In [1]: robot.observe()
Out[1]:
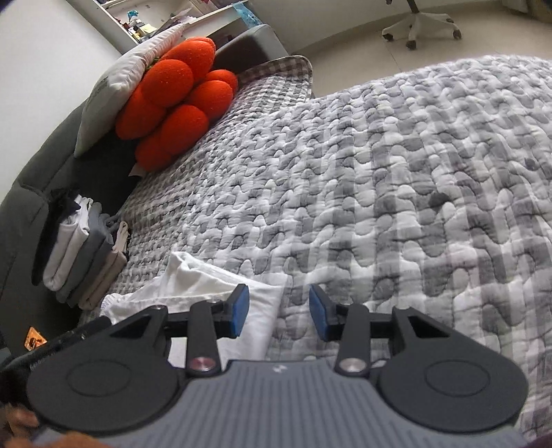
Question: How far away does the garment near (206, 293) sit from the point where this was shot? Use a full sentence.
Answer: Judging by eye, the garment near (206, 293) is 0.215 m from the camera.

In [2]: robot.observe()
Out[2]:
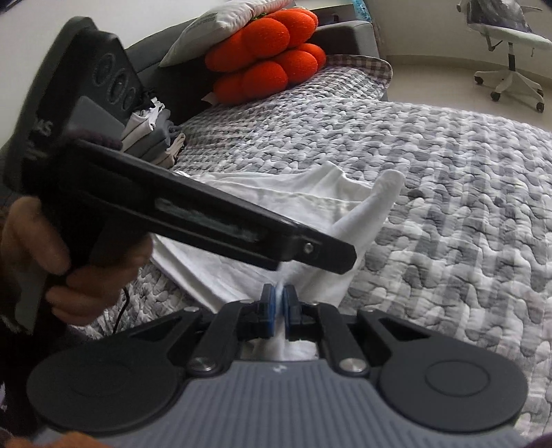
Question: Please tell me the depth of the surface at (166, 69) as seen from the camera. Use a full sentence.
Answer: From the viewpoint of this photo, the surface at (166, 69) is 0.750 m away.

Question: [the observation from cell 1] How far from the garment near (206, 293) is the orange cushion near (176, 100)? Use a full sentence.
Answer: The estimated distance from the garment near (206, 293) to the orange cushion near (176, 100) is 0.538 m.

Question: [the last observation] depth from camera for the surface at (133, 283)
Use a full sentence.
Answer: The surface at (133, 283) has a depth from the camera of 0.301 m.

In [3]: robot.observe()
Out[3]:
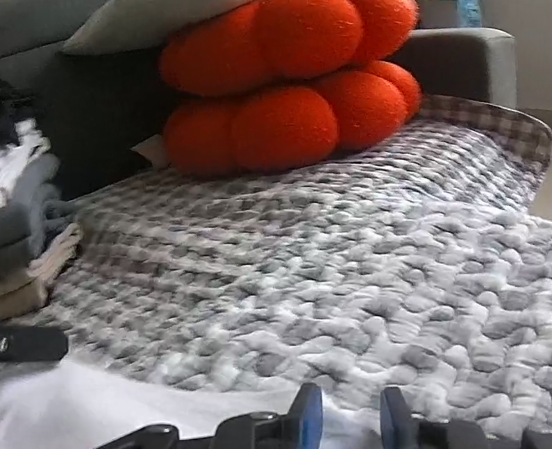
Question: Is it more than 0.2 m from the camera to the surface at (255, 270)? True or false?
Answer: True.

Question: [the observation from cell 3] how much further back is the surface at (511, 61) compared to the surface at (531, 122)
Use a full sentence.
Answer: The distance from the camera to the surface at (511, 61) exceeds that to the surface at (531, 122) by 0.106 m.

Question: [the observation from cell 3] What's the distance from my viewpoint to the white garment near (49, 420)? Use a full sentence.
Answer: The estimated depth of the white garment near (49, 420) from the camera is 0.185 m.

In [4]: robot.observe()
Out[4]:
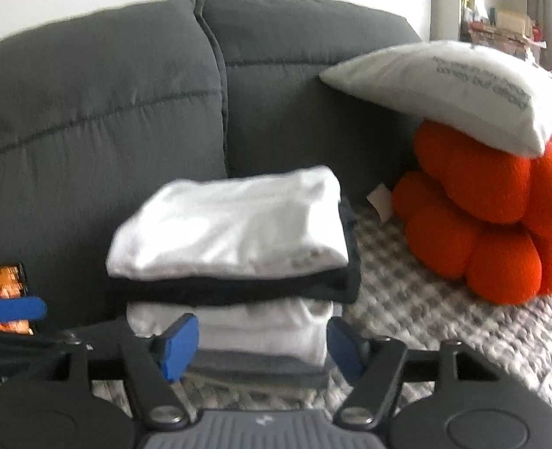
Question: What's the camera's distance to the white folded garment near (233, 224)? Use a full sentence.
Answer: Judging by eye, the white folded garment near (233, 224) is 0.264 m from the camera.

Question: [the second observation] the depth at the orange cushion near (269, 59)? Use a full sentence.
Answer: The camera is separated from the orange cushion near (269, 59) by 0.628 m.

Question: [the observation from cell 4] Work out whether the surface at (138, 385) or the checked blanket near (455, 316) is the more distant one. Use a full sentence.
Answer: Measured from the camera, the farther of the surface at (138, 385) and the checked blanket near (455, 316) is the checked blanket near (455, 316).

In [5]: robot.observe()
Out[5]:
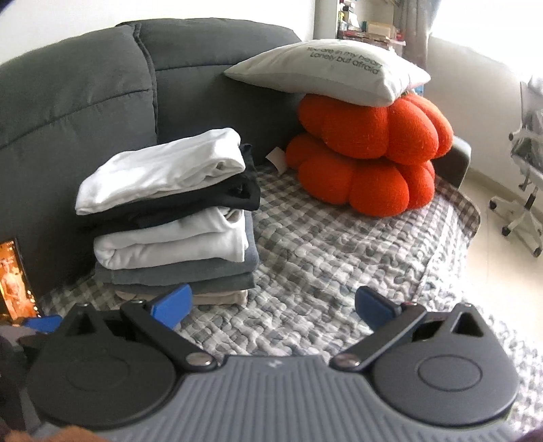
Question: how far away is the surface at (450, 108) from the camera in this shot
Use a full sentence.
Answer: The surface at (450, 108) sits 1.525 m from the camera.

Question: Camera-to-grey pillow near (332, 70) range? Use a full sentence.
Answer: The camera depth at the grey pillow near (332, 70) is 0.379 m.

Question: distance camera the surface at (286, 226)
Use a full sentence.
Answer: Relative to the camera, the surface at (286, 226) sits at a depth of 0.457 m.

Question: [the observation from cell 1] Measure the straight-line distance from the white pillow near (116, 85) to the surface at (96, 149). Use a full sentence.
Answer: In the real scene, the white pillow near (116, 85) and the surface at (96, 149) are separated by 0.344 m, point to point.

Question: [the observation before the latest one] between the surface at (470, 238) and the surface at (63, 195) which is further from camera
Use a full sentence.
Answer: When the surface at (470, 238) and the surface at (63, 195) are compared by camera distance, the farther is the surface at (470, 238).

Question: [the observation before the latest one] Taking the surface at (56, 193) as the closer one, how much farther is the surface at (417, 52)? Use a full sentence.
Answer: Relative to the surface at (56, 193), the surface at (417, 52) is further back by 0.060 m.

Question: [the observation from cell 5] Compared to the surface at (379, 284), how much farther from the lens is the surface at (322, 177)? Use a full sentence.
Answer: The surface at (322, 177) sits deeper in the scene than the surface at (379, 284), by 0.135 m.

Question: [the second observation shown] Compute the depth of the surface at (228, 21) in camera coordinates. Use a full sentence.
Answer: The distance between the camera and the surface at (228, 21) comes out to 0.512 m.

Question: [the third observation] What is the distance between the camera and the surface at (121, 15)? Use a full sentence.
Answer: The z-distance from the camera to the surface at (121, 15) is 0.628 m.

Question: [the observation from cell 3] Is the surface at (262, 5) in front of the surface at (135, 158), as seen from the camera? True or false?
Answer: True.

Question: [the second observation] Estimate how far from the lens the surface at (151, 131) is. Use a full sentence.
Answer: The surface at (151, 131) is at a depth of 0.511 m.

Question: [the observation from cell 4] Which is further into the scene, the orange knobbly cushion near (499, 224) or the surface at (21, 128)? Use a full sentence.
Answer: Of the orange knobbly cushion near (499, 224) and the surface at (21, 128), the more remote from the camera is the orange knobbly cushion near (499, 224).

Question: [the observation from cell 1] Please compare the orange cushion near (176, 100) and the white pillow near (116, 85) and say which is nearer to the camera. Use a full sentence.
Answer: Comparing the orange cushion near (176, 100) with the white pillow near (116, 85), the nearer to the camera is the white pillow.

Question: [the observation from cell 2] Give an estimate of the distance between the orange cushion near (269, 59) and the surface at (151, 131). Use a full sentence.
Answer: Measured point to point, the orange cushion near (269, 59) and the surface at (151, 131) are 0.396 m apart.

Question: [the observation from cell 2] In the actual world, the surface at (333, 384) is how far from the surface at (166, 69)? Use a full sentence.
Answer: The estimated distance from the surface at (166, 69) to the surface at (333, 384) is 1.029 m.

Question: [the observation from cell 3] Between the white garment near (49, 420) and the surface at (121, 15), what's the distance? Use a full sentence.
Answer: The distance of the white garment near (49, 420) from the surface at (121, 15) is about 0.605 m.

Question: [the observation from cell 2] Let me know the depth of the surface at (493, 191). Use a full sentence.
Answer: The surface at (493, 191) sits 0.181 m from the camera.

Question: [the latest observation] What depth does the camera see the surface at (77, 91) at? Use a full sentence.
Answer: The surface at (77, 91) sits 0.304 m from the camera.

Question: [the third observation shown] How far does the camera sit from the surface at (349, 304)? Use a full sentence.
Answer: The distance from the camera to the surface at (349, 304) is 0.267 m.

